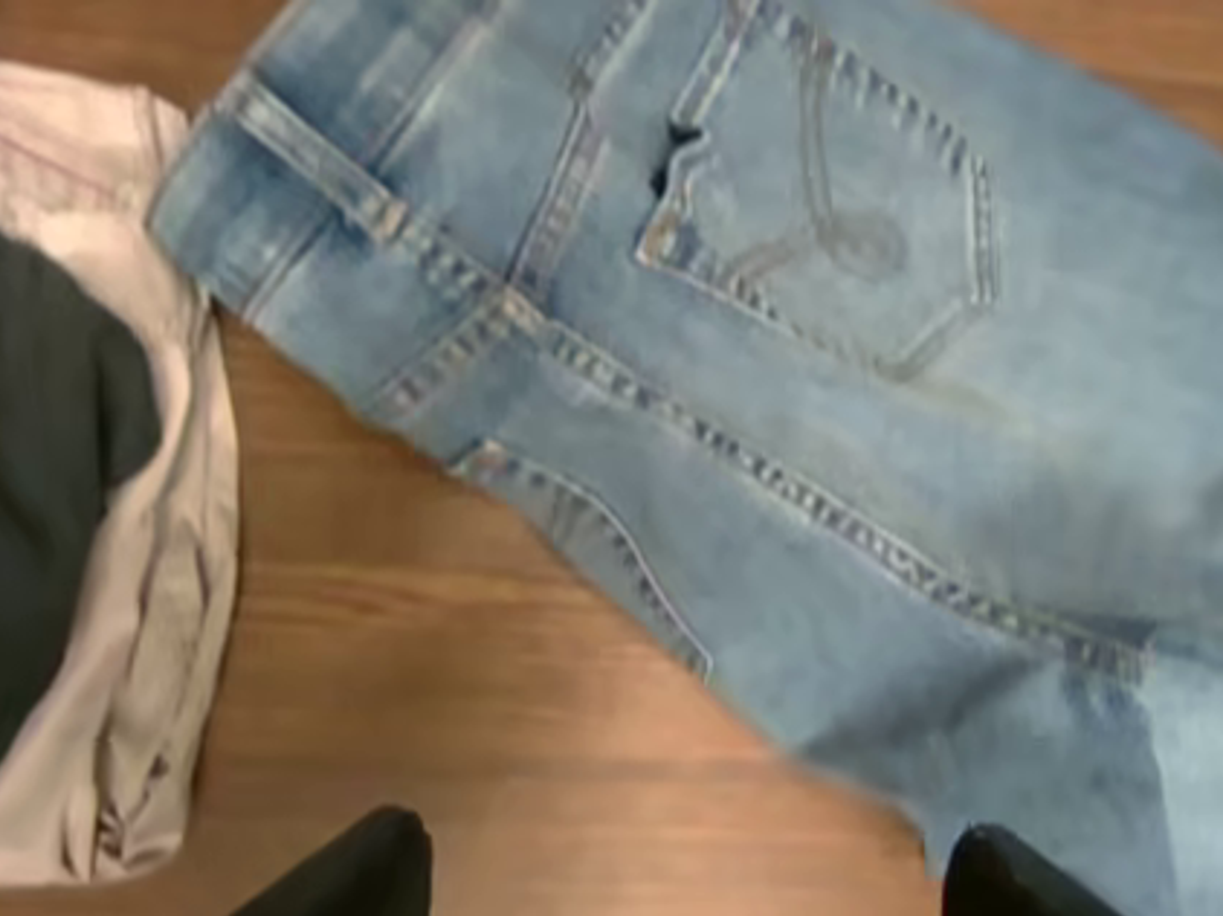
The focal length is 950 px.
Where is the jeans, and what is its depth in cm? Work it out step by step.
Pixel: (928, 378)
Opposite edges: (812, 764), (1153, 111)
Size in the image = √((1153 - 812)² + (764 - 111)²) = 737 px
True size ≈ 30.0 cm
Depth = focal length · true size / size in the image = 950 · 30.0 / 737 = 38.7 cm
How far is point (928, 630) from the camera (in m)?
0.382
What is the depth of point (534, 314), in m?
0.337
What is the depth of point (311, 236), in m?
0.270
